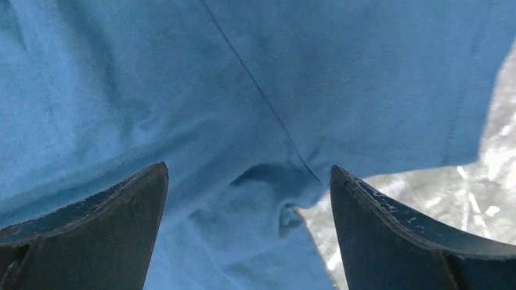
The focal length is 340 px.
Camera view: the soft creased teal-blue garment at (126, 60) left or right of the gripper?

The answer is left.

